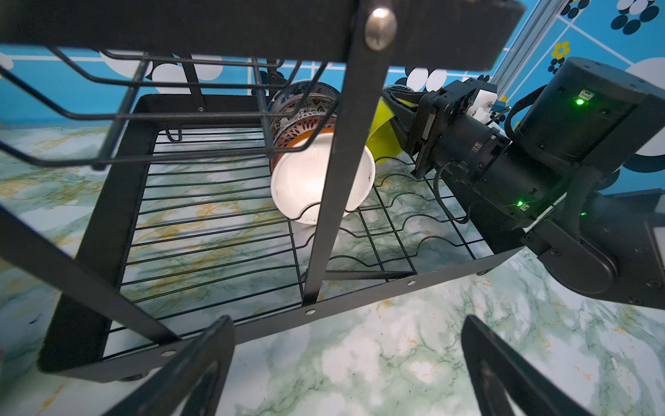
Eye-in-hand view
Holding the white bowl at (299, 174) in place, would the gripper need a rightward shift to come in line with it? Reply YES or NO.
NO
The dish rack at (100, 345): which way does the white bowl at (299, 174) have to move to get there, right or left?
Left
So to get the dish rack at (100, 345) to the white bowl at (299, 174), are we moving it closer to the camera or farther from the camera?
Farther
I need the image direction: is the dish rack at (100, 345) up or down from the white bowl at (299, 174) in this shot?
Down
